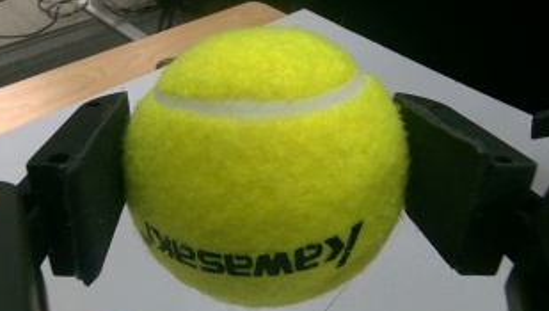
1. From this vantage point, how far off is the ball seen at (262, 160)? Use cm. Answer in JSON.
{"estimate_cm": 7.8}
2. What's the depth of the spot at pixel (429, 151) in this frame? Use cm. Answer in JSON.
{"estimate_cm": 9.8}
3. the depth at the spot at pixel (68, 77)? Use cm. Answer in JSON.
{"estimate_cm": 43.1}
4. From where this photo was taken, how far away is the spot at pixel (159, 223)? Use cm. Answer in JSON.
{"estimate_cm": 8.7}
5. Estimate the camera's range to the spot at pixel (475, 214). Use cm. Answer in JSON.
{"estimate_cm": 8.5}
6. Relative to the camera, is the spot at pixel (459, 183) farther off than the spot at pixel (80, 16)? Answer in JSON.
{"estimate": false}
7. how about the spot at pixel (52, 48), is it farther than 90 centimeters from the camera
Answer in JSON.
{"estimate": true}
